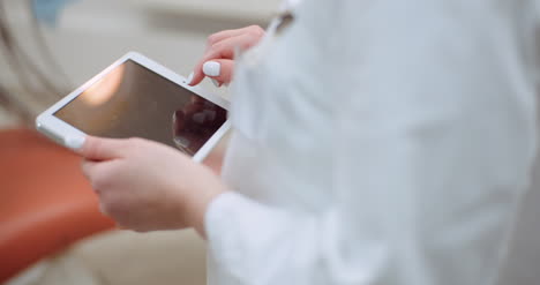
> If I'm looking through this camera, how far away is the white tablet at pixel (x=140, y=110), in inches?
32.1 inches
